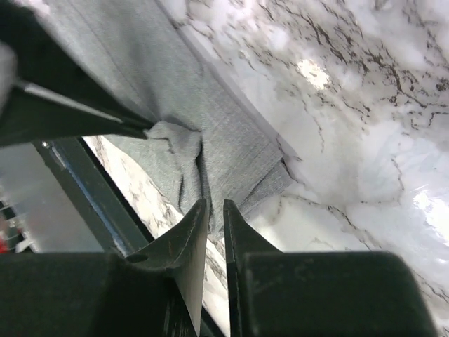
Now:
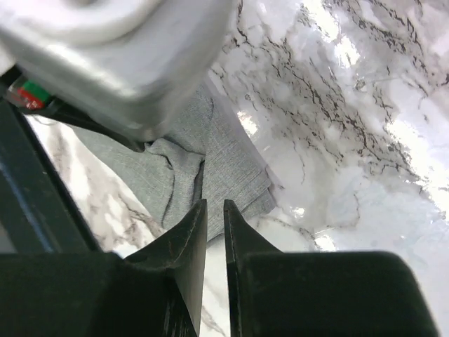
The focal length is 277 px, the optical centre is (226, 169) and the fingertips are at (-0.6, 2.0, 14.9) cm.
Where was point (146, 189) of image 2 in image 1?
[158, 176]
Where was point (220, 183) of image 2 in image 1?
[222, 163]
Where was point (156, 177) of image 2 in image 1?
[165, 163]
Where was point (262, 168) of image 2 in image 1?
[270, 139]
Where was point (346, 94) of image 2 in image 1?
[362, 20]
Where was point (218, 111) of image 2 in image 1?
[208, 80]
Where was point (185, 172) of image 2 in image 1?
[185, 155]
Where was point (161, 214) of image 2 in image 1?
[176, 200]
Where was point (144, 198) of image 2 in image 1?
[159, 185]
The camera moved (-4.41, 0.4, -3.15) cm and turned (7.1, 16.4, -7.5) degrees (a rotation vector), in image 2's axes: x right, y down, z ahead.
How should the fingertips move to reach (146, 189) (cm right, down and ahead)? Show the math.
In image 1: (158, 176)
Lens distortion: small
Without the rotation = (158, 176) rotated by (-7.1, -16.4, 7.5) degrees = (61, 198)
Shift in x = 61 - 146 = -85 px
Pixels from centre = 61 - 226 = -165 px
Depth = (focal length × move right - pixels from centre × move ahead) / shift = (277 × (-4.41) - (-165) × (-3.15)) / (-85) = (-1221.57 - 519.75) / (-85) = -1741.32 / (-85) = 20.5 cm
Right of the camera = (x - centre x) × depth / focal length = (146 - 226) × 20.5 / 277 = -5.9 cm
Down from the camera = (y - centre y) × depth / focal length = (189 - 169) × 20.5 / 277 = 1.5 cm
From the fingertips = (right, down, depth) - fingertips = (-5.9, 1.5, 20.5) - (-0.6, 2.0, 14.9) = (-5.3, -0.5, 5.6) cm
Between the fingers? no
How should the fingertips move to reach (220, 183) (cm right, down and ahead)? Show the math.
In image 1: (222, 163)
Lens distortion: small
Without the rotation = (222, 163) rotated by (-7.1, -16.4, 7.5) degrees = (139, 192)
Shift in x = 139 - 220 = -81 px
Pixels from centre = 139 - 226 = -87 px
Depth = (focal length × move right - pixels from centre × move ahead) / shift = (277 × (-4.41) - (-87) × (-3.15)) / (-81) = (-1221.57 - 274.05) / (-81) = -1495.62 / (-81) = 18.5 cm
Right of the camera = (x - centre x) × depth / focal length = (220 - 226) × 18.5 / 277 = -0.4 cm
Down from the camera = (y - centre y) × depth / focal length = (183 - 169) × 18.5 / 277 = 0.9 cm
From the fingertips = (right, down, depth) - fingertips = (-0.4, 0.9, 18.5) - (-0.6, 2.0, 14.9) = (0.2, -1.1, 3.6) cm
Between the fingers? no
